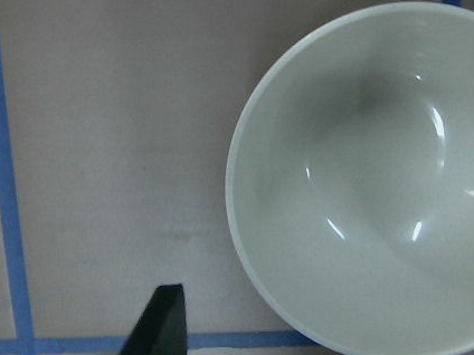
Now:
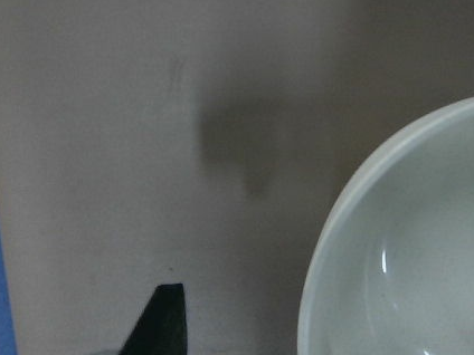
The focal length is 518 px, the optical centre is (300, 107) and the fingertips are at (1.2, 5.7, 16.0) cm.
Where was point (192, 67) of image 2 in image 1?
[163, 5]
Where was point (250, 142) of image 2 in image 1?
[209, 65]
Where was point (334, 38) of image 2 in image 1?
out of view
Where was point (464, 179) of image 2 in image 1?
[371, 96]
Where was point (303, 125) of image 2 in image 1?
[249, 52]
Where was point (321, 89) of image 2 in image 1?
[262, 24]
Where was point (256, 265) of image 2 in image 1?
[212, 165]
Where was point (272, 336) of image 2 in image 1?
[223, 223]
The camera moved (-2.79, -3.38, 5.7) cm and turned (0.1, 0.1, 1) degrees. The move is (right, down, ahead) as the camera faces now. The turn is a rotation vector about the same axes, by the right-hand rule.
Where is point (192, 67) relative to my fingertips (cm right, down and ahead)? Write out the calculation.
In image 1: (163, 5)
Lens distortion: small
Corrected for the turn = (163, 5) rotated by (-0.1, -0.1, -1) degrees = (160, 8)
Parallax in y = 8 − 67 = -59 px
Pixels from centre = 8 − 107 = -99 px
Depth = (focal length × move down − pixels from centre × move ahead) ÷ parallax = (518 × (-3.38) − (-99) × 5.7) ÷ (-59) = (-1750.84 − (-564.3)) ÷ (-59) = -1186.54 ÷ (-59) = 20.1 cm
Right of the camera = (x − centre x) × depth ÷ focal length = (192 − 300) × 20.1 ÷ 518 = -4.2 cm
Down from the camera = (y − centre y) × depth ÷ focal length = (67 − 107) × 20.1 ÷ 518 = -1.6 cm
From the fingertips = (right, down, depth) − fingertips = (-4.2, -1.6, 20.1) − (1.2, 5.7, 16.0) = (-5.4, -7.3, 4.1) cm
Between the fingers? no
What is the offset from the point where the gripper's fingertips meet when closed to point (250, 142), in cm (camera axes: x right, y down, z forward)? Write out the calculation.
In image 1: (209, 65)
Lens distortion: small
Corrected for the turn = (209, 65) rotated by (-0.1, -0.1, -1) degrees = (207, 67)
Parallax in y = 67 − 142 = -75 px
Pixels from centre = 67 − 107 = -40 px
Depth = (focal length × move down − pixels from centre × move ahead) ÷ parallax = (518 × (-3.38) − (-40) × 5.7) ÷ (-75) = (-1750.84 − (-228)) ÷ (-75) = -1522.84 ÷ (-75) = 20.3 cm
Right of the camera = (x − centre x) × depth ÷ focal length = (250 − 300) × 20.3 ÷ 518 = -2.0 cm
Down from the camera = (y − centre y) × depth ÷ focal length = (142 − 107) × 20.3 ÷ 518 = 1.4 cm
From the fingertips = (right, down, depth) − fingertips = (-2.0, 1.4, 20.3) − (1.2, 5.7, 16.0) = (-3.2, -4.3, 4.3) cm
Between the fingers? no
